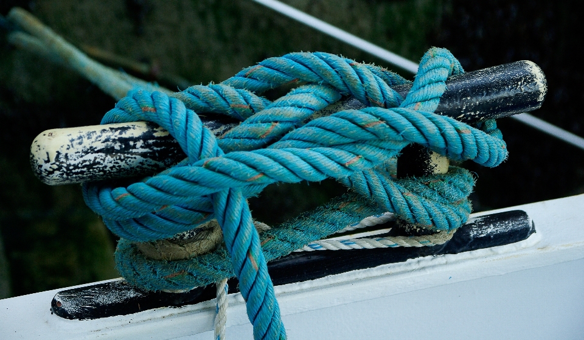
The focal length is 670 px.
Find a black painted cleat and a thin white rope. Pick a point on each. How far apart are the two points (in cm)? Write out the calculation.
Black painted cleat: pixel (292, 269), depth ≈ 51.1 cm
Thin white rope: pixel (378, 242), depth ≈ 51.3 cm
Gap in the image plane ≈ 6.9 cm
Depth gap = 51.3 - 51.1 = 0.2 cm
Straight-line distance = sqrt(gap in the image plane^2 + depth gap^2) = sqrt(6.9^2 + 0.2^2) = 6.9 cm
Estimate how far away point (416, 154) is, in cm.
48.7
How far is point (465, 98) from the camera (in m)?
0.450
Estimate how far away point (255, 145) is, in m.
0.421
